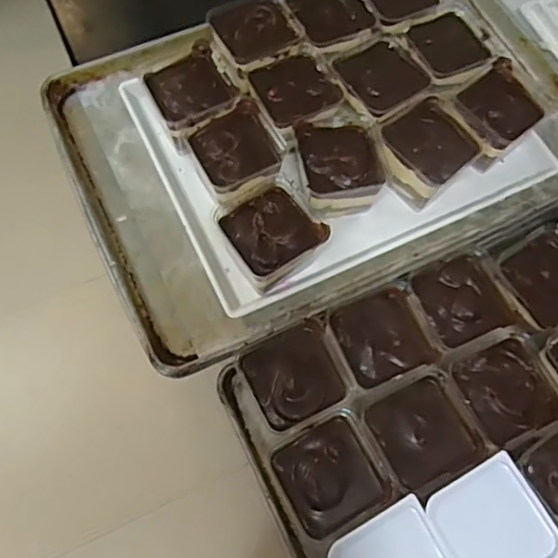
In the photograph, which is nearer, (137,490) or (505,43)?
(505,43)

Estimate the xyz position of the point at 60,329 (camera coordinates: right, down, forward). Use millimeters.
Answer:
(-623, 142, 1613)

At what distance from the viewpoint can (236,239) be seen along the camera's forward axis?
0.574m

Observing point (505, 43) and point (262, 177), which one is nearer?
point (262, 177)

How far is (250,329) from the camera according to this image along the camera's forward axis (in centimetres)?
59.5

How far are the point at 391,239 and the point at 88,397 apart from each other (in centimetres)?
120.5

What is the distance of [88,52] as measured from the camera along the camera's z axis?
29.39 inches

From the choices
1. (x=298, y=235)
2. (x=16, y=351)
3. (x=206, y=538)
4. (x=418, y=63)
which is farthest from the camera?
(x=16, y=351)

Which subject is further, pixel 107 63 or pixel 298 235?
pixel 107 63

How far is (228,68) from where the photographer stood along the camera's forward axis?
2.079 feet

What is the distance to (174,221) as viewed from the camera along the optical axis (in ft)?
2.069

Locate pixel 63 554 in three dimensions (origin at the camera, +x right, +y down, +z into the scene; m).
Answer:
(-0.537, 0.688, 1.415)

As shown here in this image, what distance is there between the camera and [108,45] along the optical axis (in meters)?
0.762

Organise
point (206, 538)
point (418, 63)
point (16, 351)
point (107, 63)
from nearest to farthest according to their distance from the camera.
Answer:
point (418, 63) → point (107, 63) → point (206, 538) → point (16, 351)

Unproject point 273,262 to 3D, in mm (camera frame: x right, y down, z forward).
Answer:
(-6, -17, 557)

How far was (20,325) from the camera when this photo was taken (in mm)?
1596

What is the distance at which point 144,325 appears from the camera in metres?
0.587

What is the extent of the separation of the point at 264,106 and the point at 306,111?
0.150 feet

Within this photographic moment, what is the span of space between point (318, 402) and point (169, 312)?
0.186m

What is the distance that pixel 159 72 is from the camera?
64.3 cm

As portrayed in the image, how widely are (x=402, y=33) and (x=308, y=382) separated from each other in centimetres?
42.1

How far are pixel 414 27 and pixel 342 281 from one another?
31.7cm

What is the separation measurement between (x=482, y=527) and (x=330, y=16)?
561 millimetres
